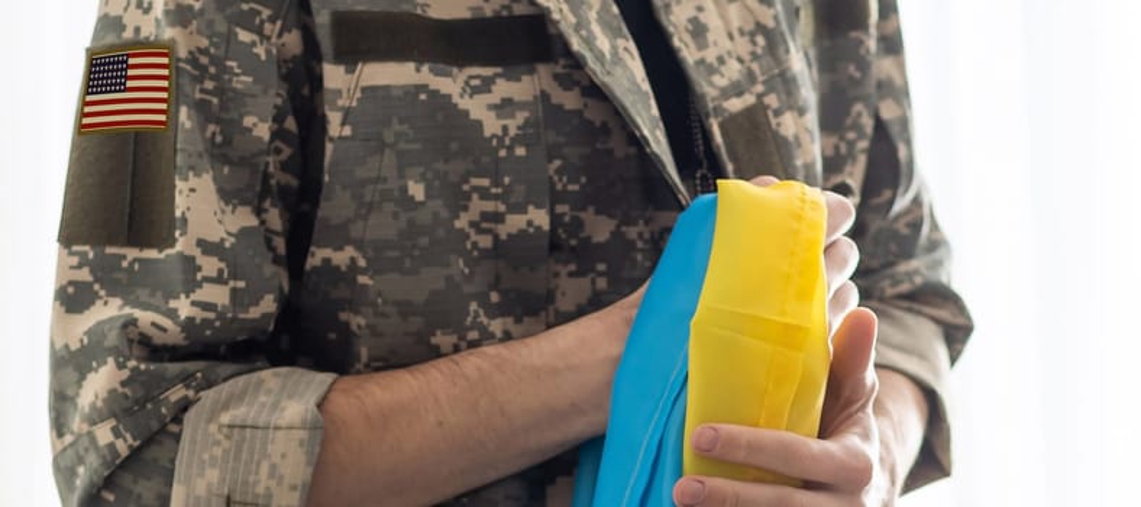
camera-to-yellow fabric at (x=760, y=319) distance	46 inches
